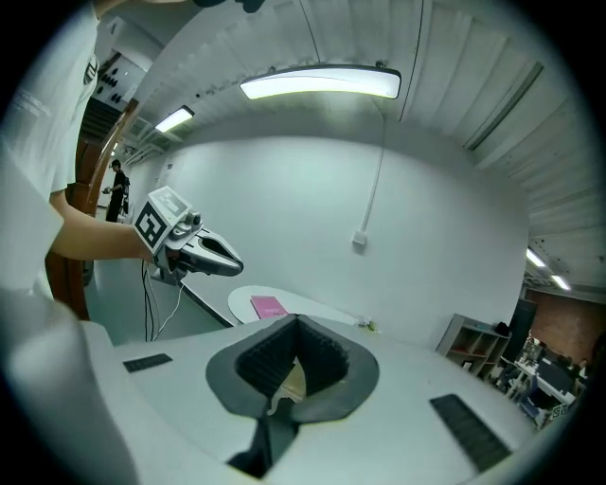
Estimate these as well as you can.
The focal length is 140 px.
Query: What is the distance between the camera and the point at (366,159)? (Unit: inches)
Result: 40.3
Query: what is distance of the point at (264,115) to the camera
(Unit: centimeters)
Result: 138.7
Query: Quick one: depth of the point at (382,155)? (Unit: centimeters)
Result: 98.9
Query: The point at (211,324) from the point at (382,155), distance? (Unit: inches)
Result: 89.4
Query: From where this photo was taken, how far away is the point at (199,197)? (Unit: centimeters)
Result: 154.4
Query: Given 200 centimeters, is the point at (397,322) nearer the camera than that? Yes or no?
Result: Yes.
